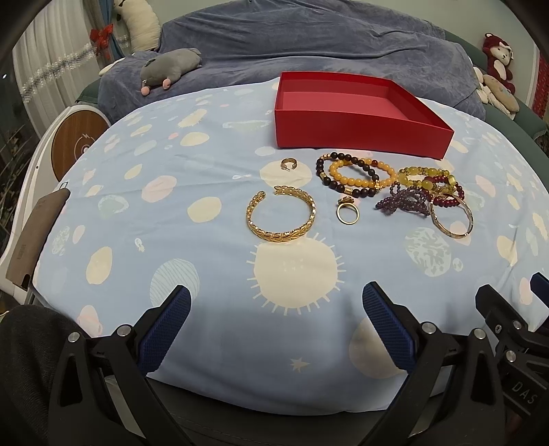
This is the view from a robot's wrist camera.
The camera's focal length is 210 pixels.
**Find the distance between the empty red box @ 357,113 and the camera.
1. 27.8 centimetres
2. 39.3 centimetres
3. 55.5 centimetres
4. 19.6 centimetres**
4.

**For this image, is the grey plush @ 172,69 less than 30 centimetres away from the camera?
1. No
2. Yes**
1.

**What depth would a depth sensor at the camera report for the gold leaf cuff @ 280,220?
1. 49.4 centimetres
2. 29.7 centimetres
3. 17.8 centimetres**
3.

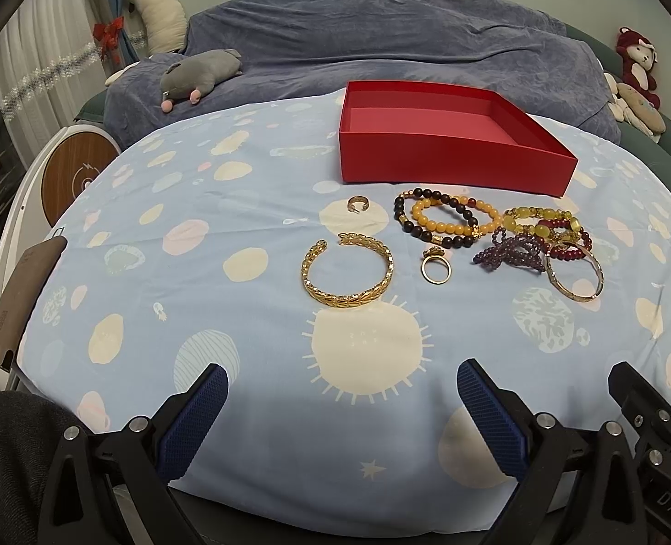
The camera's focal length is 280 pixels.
**Find the distance between the empty red box @ 450,155 and the camera.
1. 46.4 centimetres
2. 21.3 centimetres**
2.

**For this image, is the gold leaf cuff @ 347,276 less than 8 centimetres away from the camera?
1. Yes
2. No**
2.

**What depth would a depth sensor at the camera report for the grey plush toy @ 198,74?
1. 46.5 centimetres
2. 79.2 centimetres
3. 134.9 centimetres**
2.

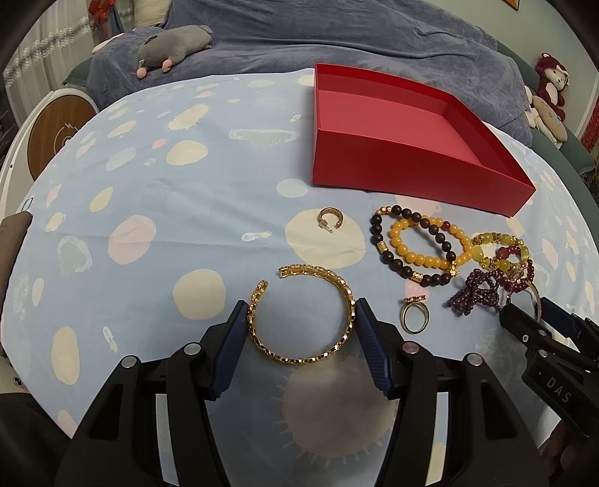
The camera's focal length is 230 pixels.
**Find the distance between the surface at 363,395 and the camera.
1. 9.9 centimetres
2. 2.1 centimetres
3. 4.5 centimetres**
1.

**For this image, is the gold cuff @ 299,318 less than 28 centimetres away from the camera?
1. No
2. Yes**
2.

**What depth would a depth sensor at the camera report for the surface at 309,242?
1. 8.5 centimetres
2. 2.8 centimetres
3. 4.9 centimetres
4. 15.0 centimetres**
4.

